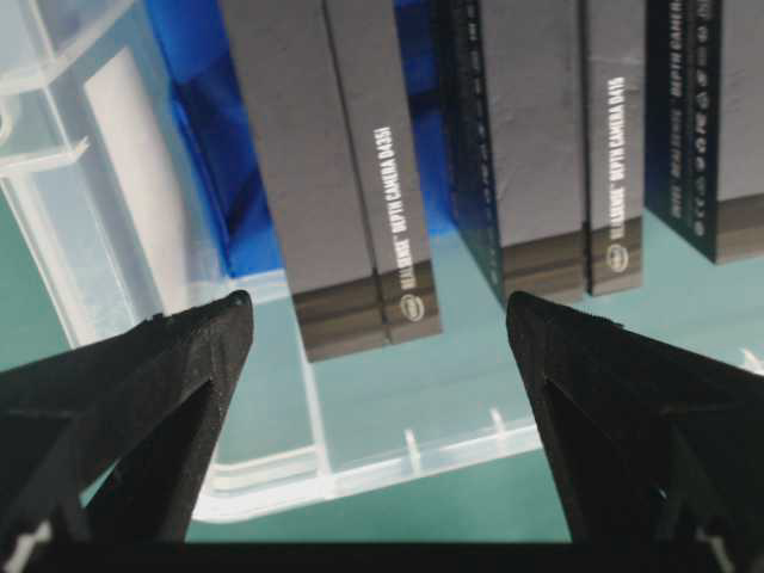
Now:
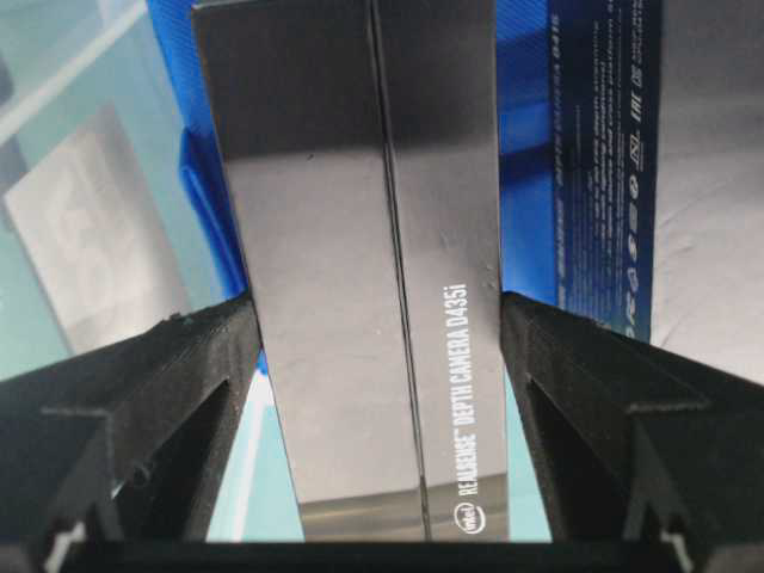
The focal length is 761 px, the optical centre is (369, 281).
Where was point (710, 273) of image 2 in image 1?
[527, 138]
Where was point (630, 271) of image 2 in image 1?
[482, 147]
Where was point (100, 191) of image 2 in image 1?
[129, 103]
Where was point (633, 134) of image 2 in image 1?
[472, 52]
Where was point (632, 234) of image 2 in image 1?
[479, 120]
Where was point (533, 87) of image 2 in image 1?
[413, 47]
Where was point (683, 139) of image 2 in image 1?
[498, 47]
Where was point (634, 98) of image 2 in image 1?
[470, 28]
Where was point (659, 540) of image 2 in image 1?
on the gripper
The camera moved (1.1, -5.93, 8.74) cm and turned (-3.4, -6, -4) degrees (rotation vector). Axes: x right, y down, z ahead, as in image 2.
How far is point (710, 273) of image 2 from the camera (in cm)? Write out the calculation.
Same point in image 1: (527, 138)
Lens distortion: small
Without the rotation = (527, 138) rotated by (3.4, 6, 4) degrees = (627, 101)
Parallax in y = 101 - 273 = -172 px
Pixels from centre = 101 - 281 = -180 px
Depth = (focal length · move down - pixels from centre · move ahead) / parallax = (761 · (-5.93) - (-180) · 8.74) / (-172) = (-4512.73 - (-1573.2)) / (-172) = -2939.53 / (-172) = 17.1 cm
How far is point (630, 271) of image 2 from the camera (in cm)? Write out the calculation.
Same point in image 1: (482, 147)
Lens distortion: small
Without the rotation = (482, 147) rotated by (3.4, 6, 4) degrees = (578, 108)
Parallax in y = 108 - 271 = -163 px
Pixels from centre = 108 - 281 = -173 px
Depth = (focal length · move down - pixels from centre · move ahead) / parallax = (761 · (-5.93) - (-173) · 8.74) / (-163) = (-4512.73 - (-1512.02)) / (-163) = -3000.71 / (-163) = 18.4 cm
